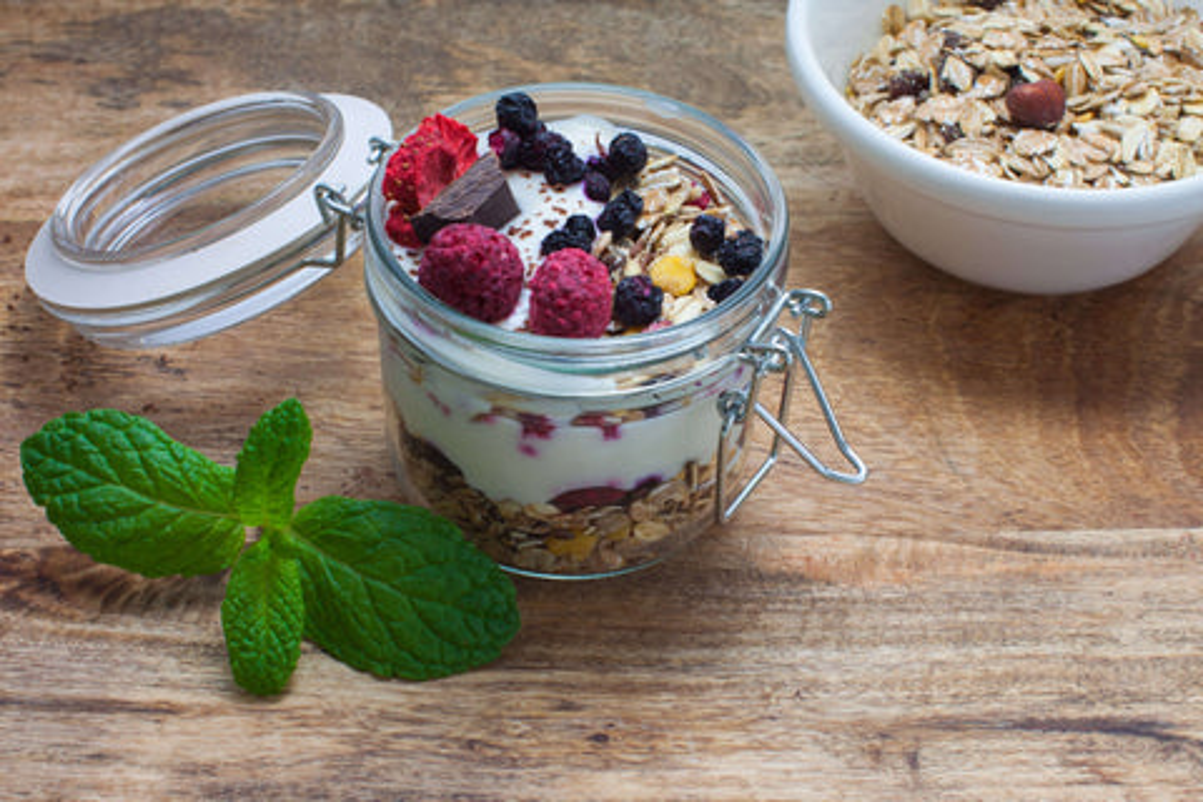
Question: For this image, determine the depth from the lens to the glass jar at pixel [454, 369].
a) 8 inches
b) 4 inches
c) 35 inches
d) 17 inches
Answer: d)

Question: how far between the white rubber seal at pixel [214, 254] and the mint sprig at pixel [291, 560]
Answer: 3 inches

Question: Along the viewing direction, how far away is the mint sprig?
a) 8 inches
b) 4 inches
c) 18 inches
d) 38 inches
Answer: c)

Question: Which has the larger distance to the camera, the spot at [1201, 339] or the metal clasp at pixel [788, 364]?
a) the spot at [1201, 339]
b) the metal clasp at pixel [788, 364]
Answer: a)

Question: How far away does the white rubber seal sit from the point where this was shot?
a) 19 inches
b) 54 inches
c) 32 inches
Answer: a)

